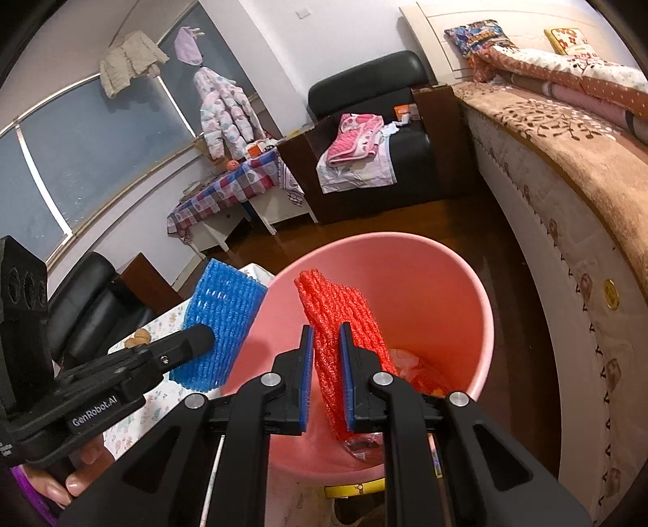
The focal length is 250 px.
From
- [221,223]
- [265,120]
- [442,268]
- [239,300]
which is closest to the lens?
[239,300]

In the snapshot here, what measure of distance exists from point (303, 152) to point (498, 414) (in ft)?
4.240

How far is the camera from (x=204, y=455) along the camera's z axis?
50 millimetres

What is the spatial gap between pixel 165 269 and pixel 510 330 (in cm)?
225.8

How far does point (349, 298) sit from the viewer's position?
0.453ft

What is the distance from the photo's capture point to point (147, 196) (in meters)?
1.656

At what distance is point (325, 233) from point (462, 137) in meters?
0.885

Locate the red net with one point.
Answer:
(344,312)

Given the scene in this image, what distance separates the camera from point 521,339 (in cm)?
49.4

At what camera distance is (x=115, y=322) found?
110.6 centimetres

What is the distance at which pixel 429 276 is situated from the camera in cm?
21.9

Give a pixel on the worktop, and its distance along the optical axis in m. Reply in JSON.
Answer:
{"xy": [161, 324], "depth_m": 0.402}

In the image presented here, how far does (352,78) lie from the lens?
4.062 ft

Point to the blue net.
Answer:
[222,316]

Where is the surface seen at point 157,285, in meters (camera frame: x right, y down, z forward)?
(-0.859, 0.095, 1.068)

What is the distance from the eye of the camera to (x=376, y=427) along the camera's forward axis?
65 mm

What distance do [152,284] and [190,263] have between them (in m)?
1.057

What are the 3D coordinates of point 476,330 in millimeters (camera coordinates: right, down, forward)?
(102, 43, 142)

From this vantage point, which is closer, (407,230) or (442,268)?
(442,268)

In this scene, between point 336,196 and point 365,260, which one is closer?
point 365,260
